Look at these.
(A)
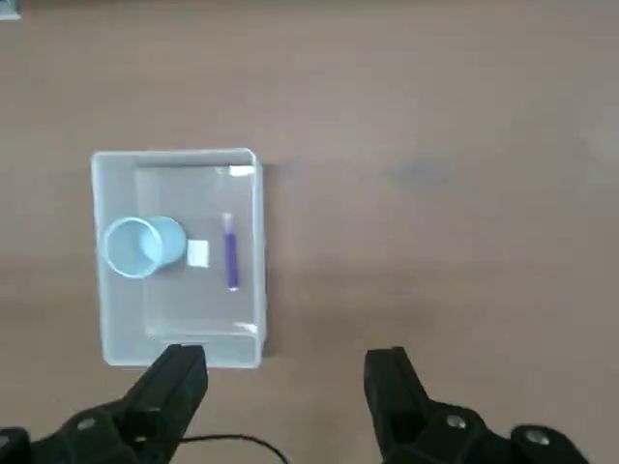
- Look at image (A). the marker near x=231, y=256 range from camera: 25.3 inches.
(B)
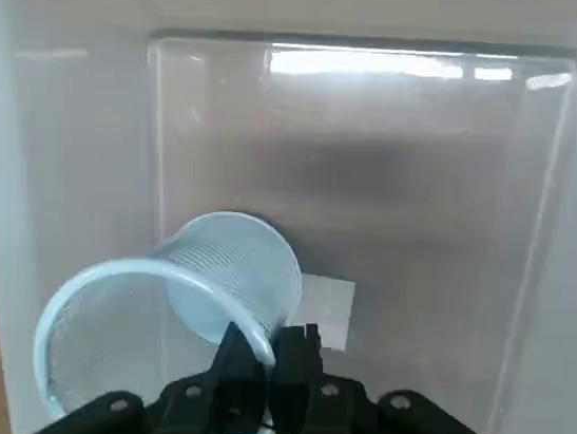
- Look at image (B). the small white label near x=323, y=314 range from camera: 9.5 inches.
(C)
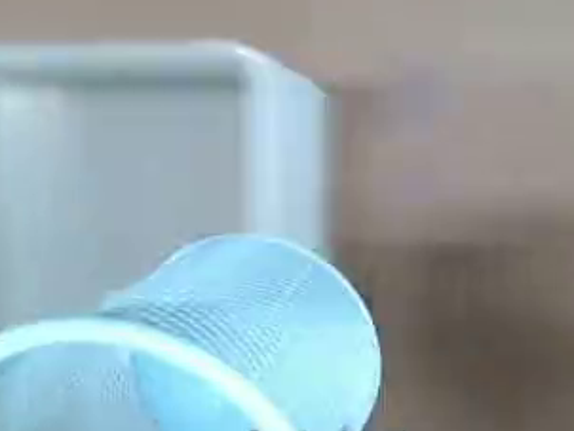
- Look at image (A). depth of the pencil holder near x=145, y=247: 25.6 inches.
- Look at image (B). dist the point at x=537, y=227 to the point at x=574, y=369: 3.4 inches.
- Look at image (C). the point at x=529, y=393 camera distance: 15.1 inches.
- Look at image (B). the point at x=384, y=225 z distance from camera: 8.8 inches.
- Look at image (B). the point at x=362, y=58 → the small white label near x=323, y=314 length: 5.6 inches.
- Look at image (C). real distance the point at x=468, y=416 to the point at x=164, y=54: 9.7 inches.
